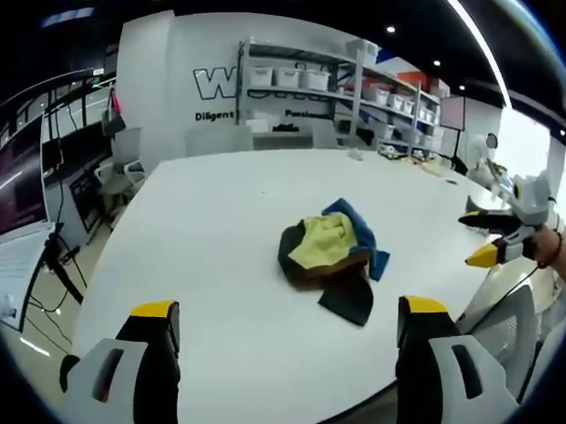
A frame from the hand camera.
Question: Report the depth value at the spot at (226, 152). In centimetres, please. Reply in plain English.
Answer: It's about 109.5 centimeters away.

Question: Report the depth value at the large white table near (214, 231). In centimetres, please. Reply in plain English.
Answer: It's about 44.3 centimeters away.

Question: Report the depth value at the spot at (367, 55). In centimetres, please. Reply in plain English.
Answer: It's about 196.0 centimeters away.

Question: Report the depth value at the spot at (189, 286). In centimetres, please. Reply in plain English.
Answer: It's about 30.0 centimeters away.

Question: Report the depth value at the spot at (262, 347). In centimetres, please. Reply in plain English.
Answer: It's about 22.3 centimeters away.

